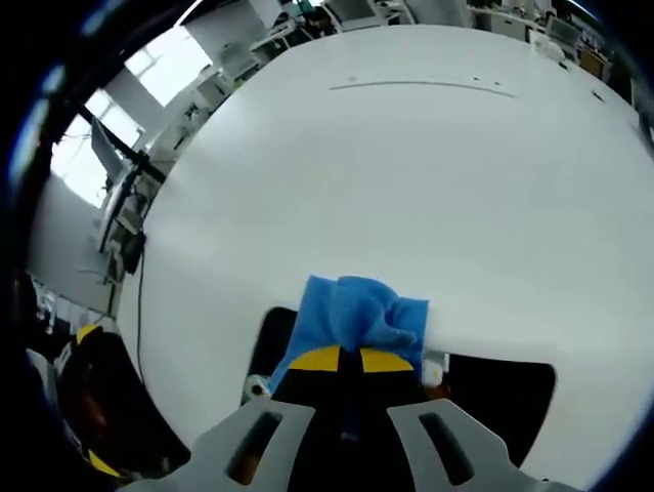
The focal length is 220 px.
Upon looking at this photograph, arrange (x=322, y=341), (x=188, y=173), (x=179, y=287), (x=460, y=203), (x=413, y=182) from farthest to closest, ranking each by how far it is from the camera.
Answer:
(x=188, y=173) → (x=179, y=287) → (x=413, y=182) → (x=460, y=203) → (x=322, y=341)

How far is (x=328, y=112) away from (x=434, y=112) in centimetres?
14.1

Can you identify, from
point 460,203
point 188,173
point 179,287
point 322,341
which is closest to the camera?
point 322,341

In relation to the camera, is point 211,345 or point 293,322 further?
point 211,345

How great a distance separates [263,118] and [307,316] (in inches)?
13.88

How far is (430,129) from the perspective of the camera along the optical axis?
181 mm

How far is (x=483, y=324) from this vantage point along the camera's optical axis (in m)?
0.105

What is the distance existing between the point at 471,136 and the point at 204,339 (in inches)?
13.56

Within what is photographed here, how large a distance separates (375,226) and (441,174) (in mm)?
75

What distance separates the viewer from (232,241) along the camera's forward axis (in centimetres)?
21.9

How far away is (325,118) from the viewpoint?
0.820ft

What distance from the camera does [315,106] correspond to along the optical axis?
276 mm

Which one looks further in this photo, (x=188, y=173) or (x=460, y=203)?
(x=188, y=173)

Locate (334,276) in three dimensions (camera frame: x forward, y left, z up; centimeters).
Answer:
(15.9, -0.5, -2.2)

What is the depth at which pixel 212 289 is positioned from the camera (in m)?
0.206

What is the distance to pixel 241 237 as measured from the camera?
21.6 cm

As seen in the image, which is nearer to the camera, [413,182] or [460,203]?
[460,203]

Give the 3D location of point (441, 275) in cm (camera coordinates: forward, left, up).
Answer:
(12.9, -7.6, -1.9)

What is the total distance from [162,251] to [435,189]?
1.331ft

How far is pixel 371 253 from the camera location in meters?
0.155

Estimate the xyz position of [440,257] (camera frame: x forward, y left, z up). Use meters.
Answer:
(0.134, -0.078, -0.008)

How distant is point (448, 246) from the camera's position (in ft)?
0.440

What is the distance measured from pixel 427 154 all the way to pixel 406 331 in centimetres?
15.6
